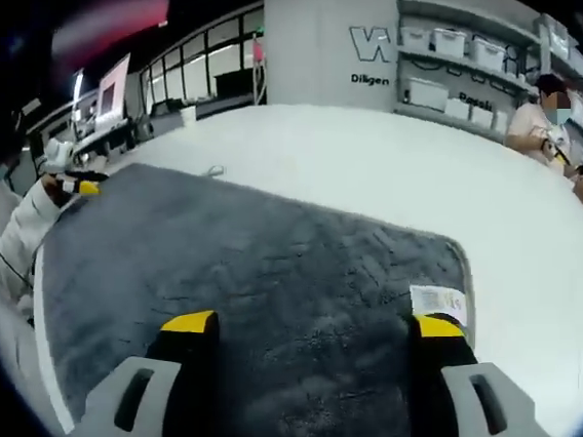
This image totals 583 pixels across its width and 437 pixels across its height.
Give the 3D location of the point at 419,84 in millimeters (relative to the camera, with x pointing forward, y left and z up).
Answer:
(1513, -1189, 1288)

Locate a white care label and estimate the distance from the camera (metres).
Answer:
[438, 300], 0.122 metres

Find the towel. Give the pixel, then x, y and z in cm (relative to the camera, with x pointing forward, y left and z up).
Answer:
(254, 262), at (17.4, 3.1, -3.6)

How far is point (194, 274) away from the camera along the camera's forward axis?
0.17 metres

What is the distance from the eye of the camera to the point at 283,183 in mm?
287

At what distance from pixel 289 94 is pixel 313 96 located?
12.99 inches

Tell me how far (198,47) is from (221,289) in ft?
18.21

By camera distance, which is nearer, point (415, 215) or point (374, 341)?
point (374, 341)

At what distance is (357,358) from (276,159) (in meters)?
0.32

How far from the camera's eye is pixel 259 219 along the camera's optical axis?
223 mm

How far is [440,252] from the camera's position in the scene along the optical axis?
0.521ft

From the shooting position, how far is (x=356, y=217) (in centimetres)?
21.1

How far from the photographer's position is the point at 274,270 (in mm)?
166

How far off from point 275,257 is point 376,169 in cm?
22.3

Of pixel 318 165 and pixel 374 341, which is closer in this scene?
pixel 374 341

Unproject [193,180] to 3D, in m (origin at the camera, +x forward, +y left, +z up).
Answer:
(0.322, 0.159, 0.061)

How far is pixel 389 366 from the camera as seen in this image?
0.09 metres

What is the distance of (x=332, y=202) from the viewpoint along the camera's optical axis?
241 mm

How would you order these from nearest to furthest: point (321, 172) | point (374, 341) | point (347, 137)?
point (374, 341) → point (321, 172) → point (347, 137)
